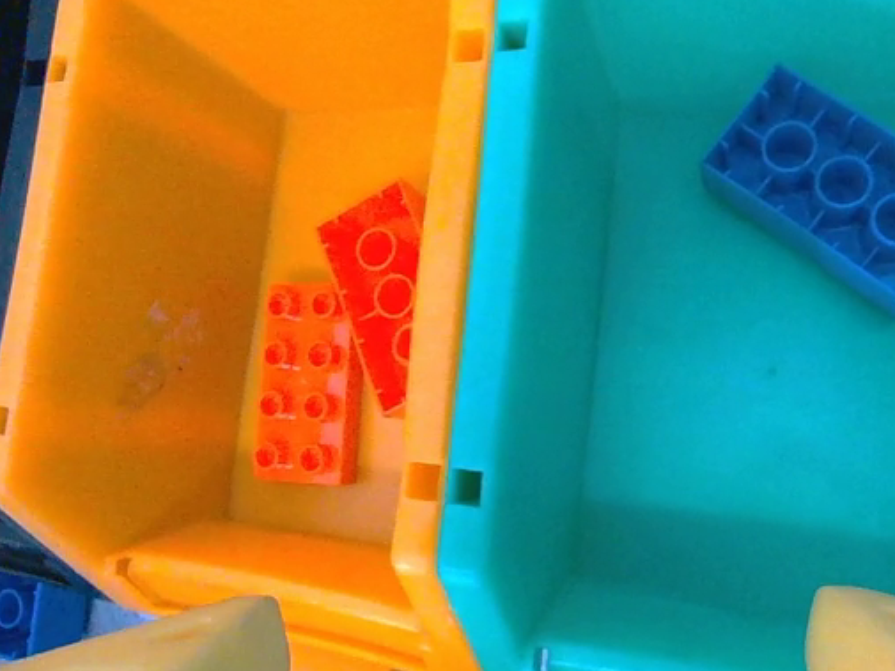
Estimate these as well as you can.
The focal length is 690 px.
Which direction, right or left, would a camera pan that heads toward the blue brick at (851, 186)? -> right
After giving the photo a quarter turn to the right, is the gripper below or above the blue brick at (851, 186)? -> above
